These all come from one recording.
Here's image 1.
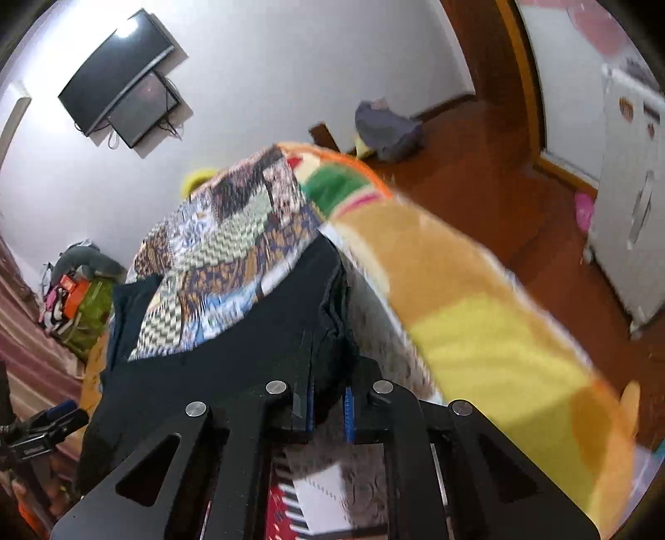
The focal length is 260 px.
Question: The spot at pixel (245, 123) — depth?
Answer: 127 centimetres

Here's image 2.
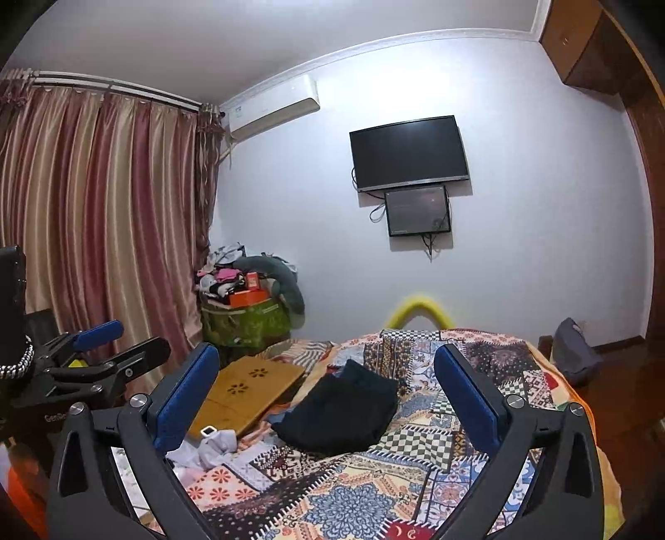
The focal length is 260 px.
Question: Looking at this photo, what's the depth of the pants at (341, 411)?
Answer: 58 centimetres

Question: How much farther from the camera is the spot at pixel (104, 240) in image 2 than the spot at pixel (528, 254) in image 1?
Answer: 48 centimetres

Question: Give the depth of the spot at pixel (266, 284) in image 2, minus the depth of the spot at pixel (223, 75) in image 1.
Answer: 78 centimetres

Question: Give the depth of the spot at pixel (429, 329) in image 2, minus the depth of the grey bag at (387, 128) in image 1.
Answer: 35 centimetres

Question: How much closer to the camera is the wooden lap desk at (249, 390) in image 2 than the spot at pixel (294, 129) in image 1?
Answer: 56 centimetres

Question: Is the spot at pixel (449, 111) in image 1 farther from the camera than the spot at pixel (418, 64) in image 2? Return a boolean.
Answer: true

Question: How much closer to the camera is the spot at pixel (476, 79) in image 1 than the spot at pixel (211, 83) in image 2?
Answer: 37 centimetres

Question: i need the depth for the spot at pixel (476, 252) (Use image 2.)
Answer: 141 centimetres

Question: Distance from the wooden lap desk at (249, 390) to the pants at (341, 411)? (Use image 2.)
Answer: 41 centimetres

